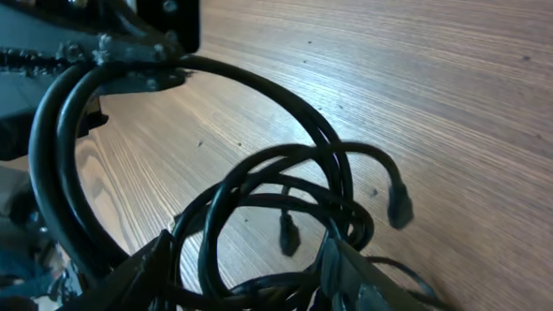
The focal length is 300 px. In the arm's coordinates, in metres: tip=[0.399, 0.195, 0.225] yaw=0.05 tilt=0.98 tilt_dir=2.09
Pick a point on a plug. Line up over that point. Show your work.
Plug: at (289, 241)
Spot straight below the gripper: (395, 265)
Offset right in the picture ≈ -0.108 m
Offset up in the picture ≈ 0.026 m
Picture right, in the arm's axes = (cos(yaw), sin(yaw)) = (cos(0.05), sin(0.05)) = (0.999, 0.050)
Picture up, in the arm's axes = (-sin(yaw), cos(yaw)) = (-0.050, 0.999)
Move = offset right * picture right + offset up * picture up = -0.108 * (0.999, 0.050) + 0.026 * (-0.050, 0.999) = (-0.109, 0.021) m
Goal = tip + move = (0.399, 0.195) + (-0.109, 0.021) = (0.290, 0.216) m
Distance to move = sqrt((-0.109)^2 + 0.021^2) = 0.111 m
Lined up to begin with (within 0.02 m)? 0.111 >= 0.02, so no
